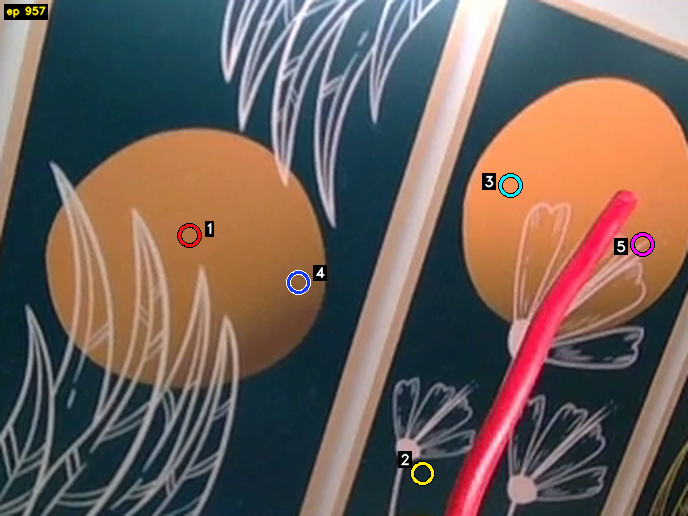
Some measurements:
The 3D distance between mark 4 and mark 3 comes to 9 in.
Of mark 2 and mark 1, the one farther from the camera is mark 2.
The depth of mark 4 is 29 in.
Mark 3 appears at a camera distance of 30 in.
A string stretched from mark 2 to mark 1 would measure 13 in.
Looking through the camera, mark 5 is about 32 in away.
